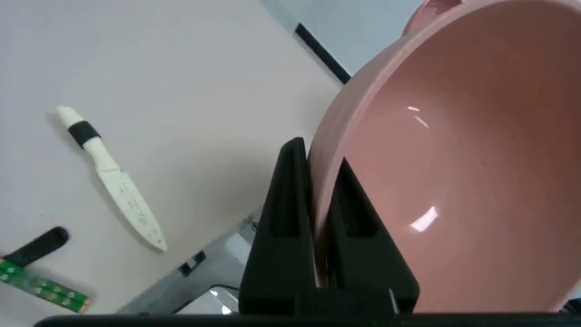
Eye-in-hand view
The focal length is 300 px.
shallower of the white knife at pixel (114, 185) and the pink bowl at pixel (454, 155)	pink bowl
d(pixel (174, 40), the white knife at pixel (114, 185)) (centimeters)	31.3
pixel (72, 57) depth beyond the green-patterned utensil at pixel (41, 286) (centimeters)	15.9
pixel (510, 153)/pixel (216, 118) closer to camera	pixel (510, 153)
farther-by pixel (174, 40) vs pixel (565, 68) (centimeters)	40.3
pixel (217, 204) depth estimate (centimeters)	38.7
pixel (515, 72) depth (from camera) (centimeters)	13.1
